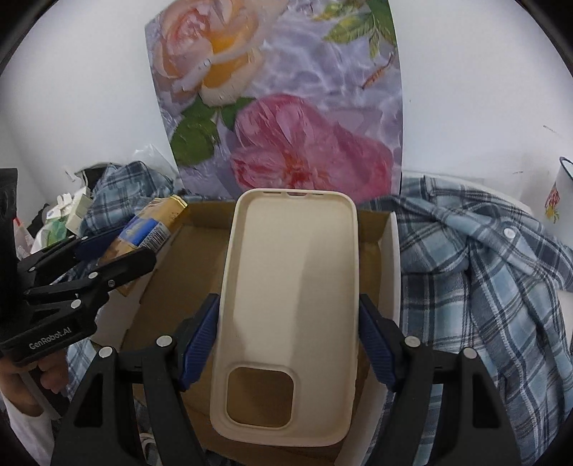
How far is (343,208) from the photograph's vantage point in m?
0.12

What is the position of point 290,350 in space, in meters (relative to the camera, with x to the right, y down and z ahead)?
(0.002, 0.054, 0.098)

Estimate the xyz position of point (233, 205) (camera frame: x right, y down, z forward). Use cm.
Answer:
(-4.8, -3.0, 19.6)

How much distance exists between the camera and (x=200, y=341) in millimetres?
81

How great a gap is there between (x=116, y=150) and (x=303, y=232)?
51.0cm

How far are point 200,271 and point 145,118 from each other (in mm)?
301

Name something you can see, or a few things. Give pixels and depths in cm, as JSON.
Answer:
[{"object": "cream silicone phone case", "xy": [290, 315], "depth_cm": 10.5}]

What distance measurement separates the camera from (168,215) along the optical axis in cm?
15.1

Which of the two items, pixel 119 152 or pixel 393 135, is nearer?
pixel 393 135

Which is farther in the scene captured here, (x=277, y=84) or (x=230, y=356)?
(x=277, y=84)

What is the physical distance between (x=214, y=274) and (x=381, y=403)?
171mm

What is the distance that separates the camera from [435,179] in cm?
18.1

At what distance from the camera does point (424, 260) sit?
14.8 cm

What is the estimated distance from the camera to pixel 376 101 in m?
0.14

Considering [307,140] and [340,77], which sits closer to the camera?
[340,77]

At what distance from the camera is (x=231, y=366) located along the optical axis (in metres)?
0.10

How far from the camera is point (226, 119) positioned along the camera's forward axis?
0.21 meters

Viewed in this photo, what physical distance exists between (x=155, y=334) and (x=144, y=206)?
192 millimetres
